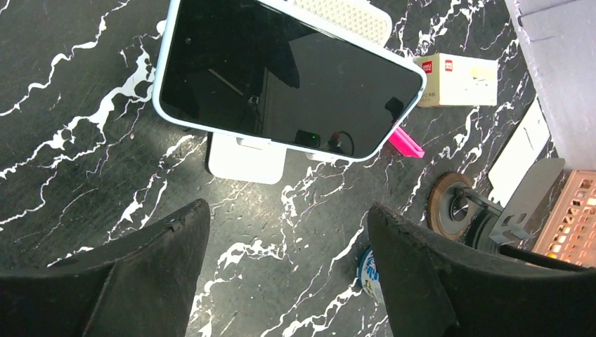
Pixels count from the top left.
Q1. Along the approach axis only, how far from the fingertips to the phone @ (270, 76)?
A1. Roughly 56 mm ahead of the tips.

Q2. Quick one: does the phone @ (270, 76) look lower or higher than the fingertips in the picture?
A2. In the picture, the phone @ (270, 76) appears higher than the fingertips.

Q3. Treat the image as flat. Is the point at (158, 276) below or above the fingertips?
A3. The point at (158, 276) appears below the fingertips in the image.

